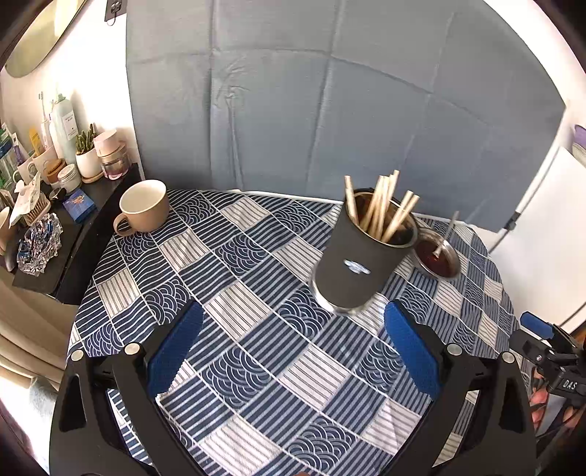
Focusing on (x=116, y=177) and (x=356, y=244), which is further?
(x=116, y=177)

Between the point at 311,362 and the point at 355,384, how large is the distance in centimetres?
7.5

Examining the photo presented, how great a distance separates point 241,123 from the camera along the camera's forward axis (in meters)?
0.37

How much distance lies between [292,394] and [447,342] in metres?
0.30

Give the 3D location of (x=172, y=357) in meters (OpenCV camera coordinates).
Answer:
(-0.048, 0.047, 0.072)

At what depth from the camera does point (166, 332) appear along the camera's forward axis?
75 millimetres

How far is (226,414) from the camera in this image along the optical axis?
0.702 feet

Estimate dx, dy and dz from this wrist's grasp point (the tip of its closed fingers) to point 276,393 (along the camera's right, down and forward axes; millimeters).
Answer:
(-20, 168, 116)

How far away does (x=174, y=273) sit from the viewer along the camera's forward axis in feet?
1.10

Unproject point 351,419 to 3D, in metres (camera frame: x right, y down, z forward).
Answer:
(0.081, 0.248, 0.228)

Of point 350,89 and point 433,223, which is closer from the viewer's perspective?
point 350,89

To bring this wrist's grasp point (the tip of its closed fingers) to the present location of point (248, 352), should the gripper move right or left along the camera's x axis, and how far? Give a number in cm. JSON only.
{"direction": "left", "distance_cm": 6.0}

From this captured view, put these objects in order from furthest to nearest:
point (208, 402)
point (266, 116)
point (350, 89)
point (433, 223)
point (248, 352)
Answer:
point (433, 223) → point (266, 116) → point (350, 89) → point (248, 352) → point (208, 402)

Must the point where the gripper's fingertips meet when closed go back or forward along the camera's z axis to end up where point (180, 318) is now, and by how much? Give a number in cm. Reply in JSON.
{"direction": "back", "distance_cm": 4.5}

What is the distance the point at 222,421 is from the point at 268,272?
0.24 metres

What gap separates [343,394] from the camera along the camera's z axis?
0.25 m

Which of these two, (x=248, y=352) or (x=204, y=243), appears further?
(x=204, y=243)

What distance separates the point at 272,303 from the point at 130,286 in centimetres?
24.3

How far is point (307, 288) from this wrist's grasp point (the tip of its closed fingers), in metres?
0.24

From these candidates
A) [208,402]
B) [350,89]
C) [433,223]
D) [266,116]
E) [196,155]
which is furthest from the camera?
[433,223]

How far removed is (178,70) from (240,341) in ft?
1.51

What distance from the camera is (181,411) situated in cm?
20.1

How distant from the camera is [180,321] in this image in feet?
0.28

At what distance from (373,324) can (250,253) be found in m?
0.24

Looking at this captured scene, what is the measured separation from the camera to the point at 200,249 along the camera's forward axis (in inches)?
14.85

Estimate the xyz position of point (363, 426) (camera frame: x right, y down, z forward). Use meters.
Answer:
(0.099, 0.260, 0.221)

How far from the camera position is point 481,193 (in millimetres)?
482
